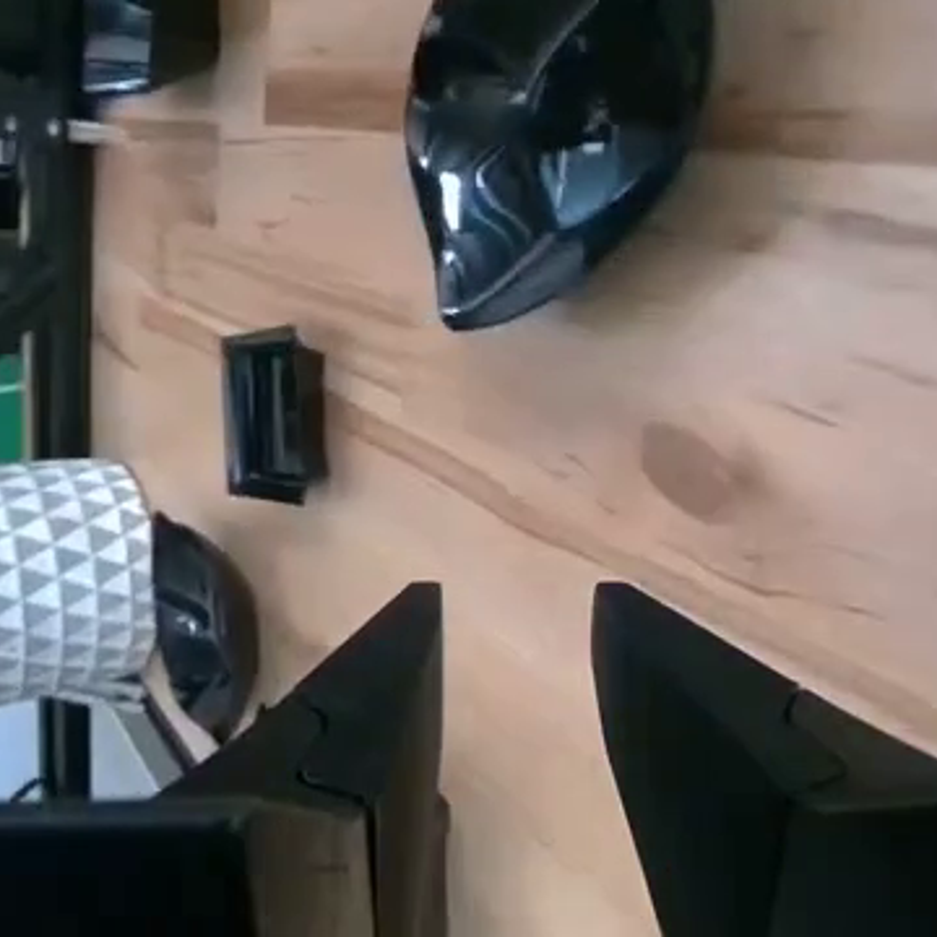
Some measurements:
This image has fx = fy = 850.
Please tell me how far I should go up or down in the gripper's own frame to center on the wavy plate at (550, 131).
Move 2.4in up.
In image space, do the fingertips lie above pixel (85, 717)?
Yes.
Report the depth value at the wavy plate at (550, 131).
Its depth is about 6.7in.
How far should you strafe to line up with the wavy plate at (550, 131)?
Should be 0.4in right.
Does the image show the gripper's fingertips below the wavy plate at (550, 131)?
Yes.
